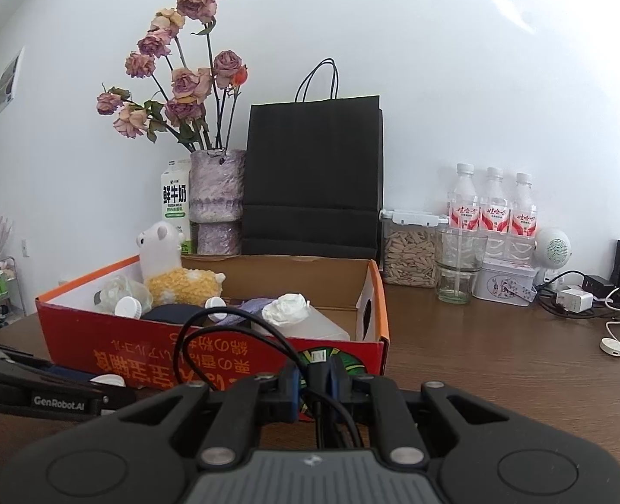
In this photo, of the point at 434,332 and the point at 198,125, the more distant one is the point at 198,125.
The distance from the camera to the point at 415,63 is 553 mm.
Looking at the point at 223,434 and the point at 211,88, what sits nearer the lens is the point at 223,434.
